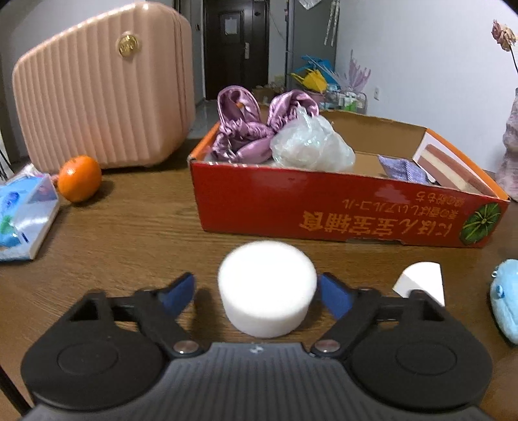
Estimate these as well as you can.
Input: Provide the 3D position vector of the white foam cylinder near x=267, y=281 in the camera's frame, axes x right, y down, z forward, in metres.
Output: (0.005, 0.038, 0.139)
